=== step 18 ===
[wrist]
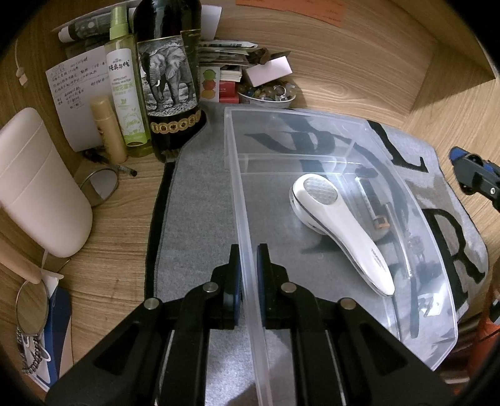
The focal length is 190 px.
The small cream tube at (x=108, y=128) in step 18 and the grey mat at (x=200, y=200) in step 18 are 15.9cm apart.
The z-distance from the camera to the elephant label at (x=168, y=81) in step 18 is 14.4cm.
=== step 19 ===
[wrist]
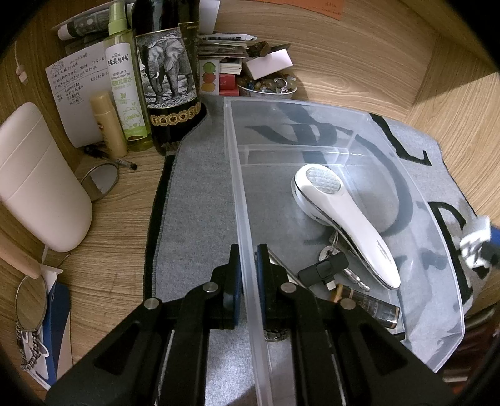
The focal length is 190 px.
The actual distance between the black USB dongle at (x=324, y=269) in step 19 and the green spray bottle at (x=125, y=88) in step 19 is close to 27.6cm.
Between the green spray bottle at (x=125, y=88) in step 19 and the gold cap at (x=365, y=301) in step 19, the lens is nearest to the gold cap.
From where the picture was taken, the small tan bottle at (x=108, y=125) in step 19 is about 18.0cm away.
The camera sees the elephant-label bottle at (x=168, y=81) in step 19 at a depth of 14.7cm.
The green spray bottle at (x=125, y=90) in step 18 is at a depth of 15.7cm.
